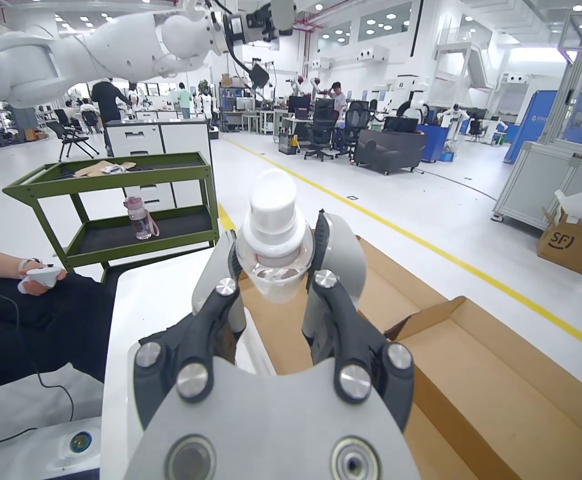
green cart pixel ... <113, 204>
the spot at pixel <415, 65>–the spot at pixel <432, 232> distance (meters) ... 5.30
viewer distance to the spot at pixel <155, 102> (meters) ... 4.56
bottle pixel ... <275, 268>
